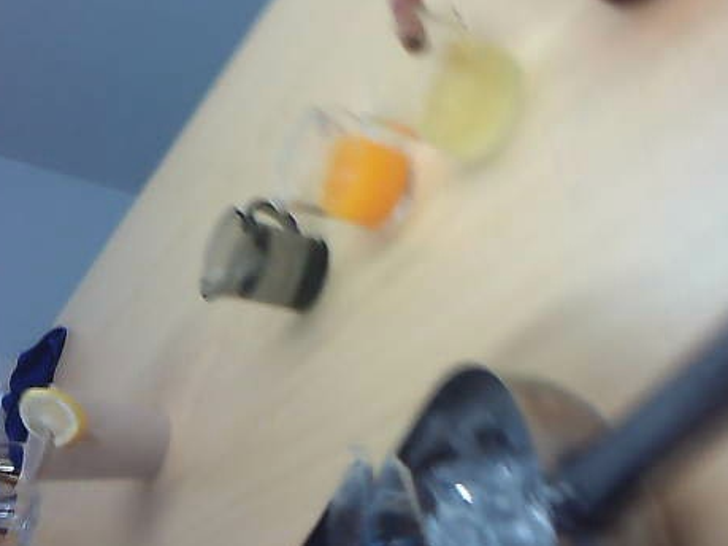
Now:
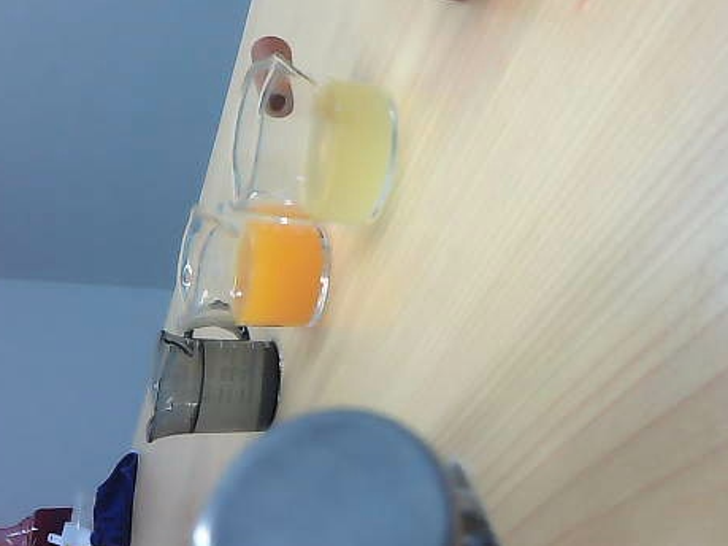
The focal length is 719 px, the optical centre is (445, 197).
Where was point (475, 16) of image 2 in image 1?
[625, 22]
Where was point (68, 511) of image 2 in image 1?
out of view
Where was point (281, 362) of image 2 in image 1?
[331, 259]
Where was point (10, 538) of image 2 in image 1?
out of view
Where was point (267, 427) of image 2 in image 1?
[303, 308]
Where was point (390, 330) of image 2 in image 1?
[486, 249]
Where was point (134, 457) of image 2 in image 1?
[62, 332]
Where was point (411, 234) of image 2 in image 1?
[523, 177]
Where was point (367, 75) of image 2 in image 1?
[485, 38]
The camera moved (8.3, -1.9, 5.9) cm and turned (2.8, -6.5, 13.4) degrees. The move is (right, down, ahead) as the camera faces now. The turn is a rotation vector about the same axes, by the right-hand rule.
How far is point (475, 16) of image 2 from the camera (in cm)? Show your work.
Same point in image 1: (625, 22)
Lens distortion: small
Without the rotation = (625, 22) rotated by (-2.8, 6.5, -13.4) degrees = (668, 6)
Shift in x = 668 - 475 = 193 px
Pixels from centre = 668 - 445 = 223 px
Depth = (focal length × move right - pixels from centre × move ahead) / shift = (719 × 8.3 - 223 × 5.9) / 193 = (5967.7 - 1315.7) / 193 = 4652 / 193 = 24.1 cm
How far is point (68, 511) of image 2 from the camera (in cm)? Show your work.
Same point in image 1: out of view, so can't triangulate
Estimated depth ≈ 125.5 cm
